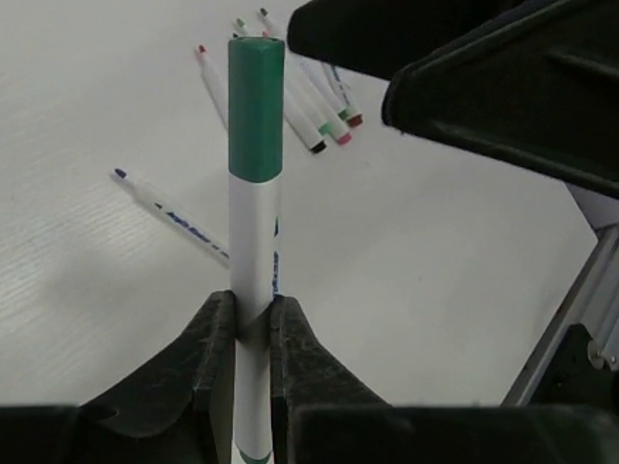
(1) dist the green cap at x=256, y=108 to the spot at x=50, y=226?
A: 228 millimeters B: 29 millimeters C: 114 millimeters D: 57 millimeters
Solution: A
(2) Which one is deeper in the image, the single blue-tipped pen at x=173, y=219 or the spot at x=318, y=90?
A: the spot at x=318, y=90 B: the single blue-tipped pen at x=173, y=219
Solution: A
(3) how far the spot at x=254, y=51 from the single blue-tipped pen at x=173, y=219
A: 357 millimeters B: 169 millimeters C: 246 millimeters
Solution: C
(4) Please report the distance between the lens and the green cap at x=256, y=108.
A: 118 millimeters B: 243 millimeters C: 501 millimeters
Solution: A
(5) Which is nearest the camera out of the spot at x=588, y=327 and the spot at x=34, y=141?
A: the spot at x=34, y=141 B: the spot at x=588, y=327
Solution: A
(6) Guess how far the spot at x=50, y=226 is from the lens.
A: 301 millimeters B: 643 millimeters C: 1370 millimeters D: 141 millimeters
Solution: A
(7) I want to know how far the spot at x=493, y=207 is from the camera.
A: 120 millimeters B: 55 millimeters C: 261 millimeters D: 570 millimeters
Solution: D
